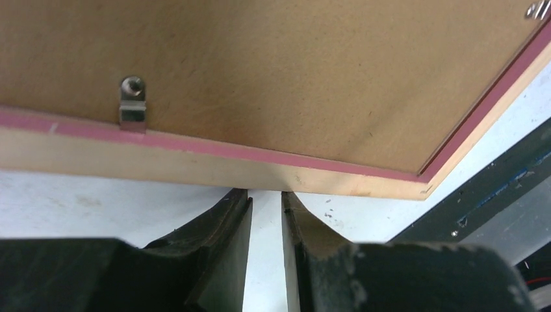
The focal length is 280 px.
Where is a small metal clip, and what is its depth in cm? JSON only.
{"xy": [132, 86], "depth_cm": 9.9}
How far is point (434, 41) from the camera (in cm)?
13.4
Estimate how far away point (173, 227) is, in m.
0.148
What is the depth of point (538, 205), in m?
0.391
